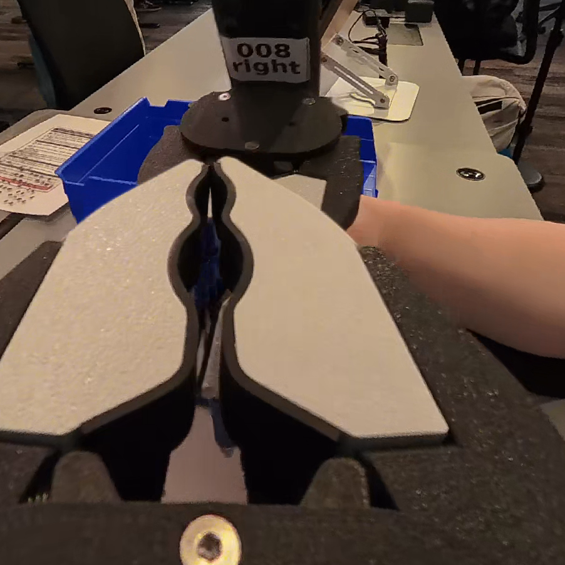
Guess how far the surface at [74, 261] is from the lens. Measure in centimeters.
The camera is separated from the surface at [74, 261] by 8.7 cm.

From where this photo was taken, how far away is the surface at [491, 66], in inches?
The surface at [491, 66] sits 133.0 in from the camera.

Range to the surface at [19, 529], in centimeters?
The range from the camera to the surface at [19, 529] is 5.3 cm.

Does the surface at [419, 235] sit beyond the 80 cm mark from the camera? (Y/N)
N

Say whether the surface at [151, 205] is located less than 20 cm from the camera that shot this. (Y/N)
Y

